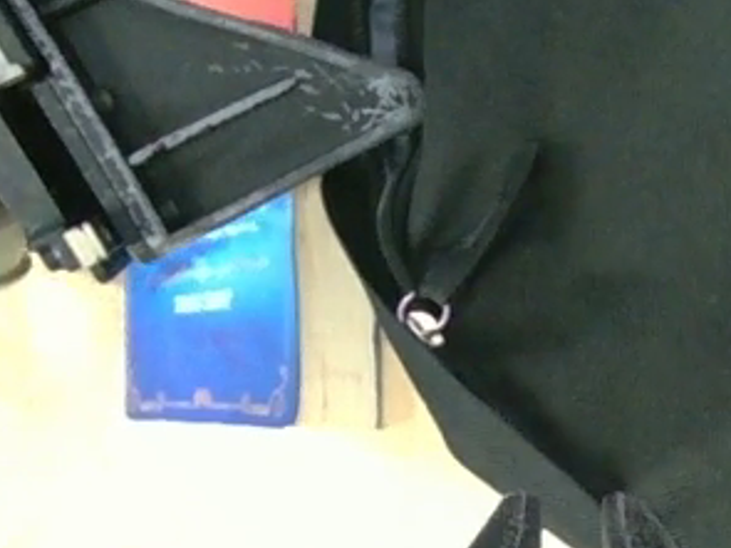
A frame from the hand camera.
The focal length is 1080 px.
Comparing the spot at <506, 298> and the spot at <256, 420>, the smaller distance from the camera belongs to the spot at <506, 298>.
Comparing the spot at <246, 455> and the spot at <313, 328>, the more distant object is the spot at <246, 455>.
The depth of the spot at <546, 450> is 28.5 centimeters.
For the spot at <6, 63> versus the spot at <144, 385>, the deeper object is the spot at <144, 385>.
